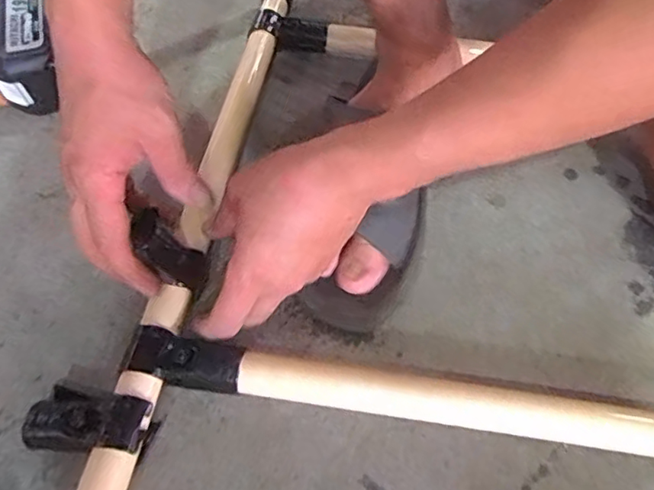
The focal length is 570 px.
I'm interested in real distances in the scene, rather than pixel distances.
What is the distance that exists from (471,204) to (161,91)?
0.890ft

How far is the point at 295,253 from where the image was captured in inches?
14.23

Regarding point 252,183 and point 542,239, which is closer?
point 252,183

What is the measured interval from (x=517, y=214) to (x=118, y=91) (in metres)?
0.327

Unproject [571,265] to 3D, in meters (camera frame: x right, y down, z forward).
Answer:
(0.201, 0.016, 0.461)

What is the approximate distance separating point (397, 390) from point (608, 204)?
261 mm

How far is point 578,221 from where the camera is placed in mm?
481

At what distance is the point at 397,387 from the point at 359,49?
1.137 feet

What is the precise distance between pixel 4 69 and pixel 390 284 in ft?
1.229

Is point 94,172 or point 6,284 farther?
point 6,284

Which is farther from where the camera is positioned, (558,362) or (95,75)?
(558,362)

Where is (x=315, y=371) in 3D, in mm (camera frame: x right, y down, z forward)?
(-7, 84, 388)

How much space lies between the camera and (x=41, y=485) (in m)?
0.387

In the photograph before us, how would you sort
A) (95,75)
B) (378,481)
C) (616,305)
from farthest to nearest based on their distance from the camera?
1. (616,305)
2. (378,481)
3. (95,75)

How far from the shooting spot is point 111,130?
0.347 metres

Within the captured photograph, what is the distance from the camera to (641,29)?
0.830 ft

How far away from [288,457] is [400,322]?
4.90 inches

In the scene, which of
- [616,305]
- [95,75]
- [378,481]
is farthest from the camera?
[616,305]

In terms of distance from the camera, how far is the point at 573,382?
1.339 ft

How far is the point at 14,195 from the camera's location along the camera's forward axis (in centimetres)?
50.8

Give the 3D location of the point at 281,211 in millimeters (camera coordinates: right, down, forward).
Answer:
(-28, -21, 349)

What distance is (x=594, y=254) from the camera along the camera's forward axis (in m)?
0.464

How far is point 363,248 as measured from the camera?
0.428 metres
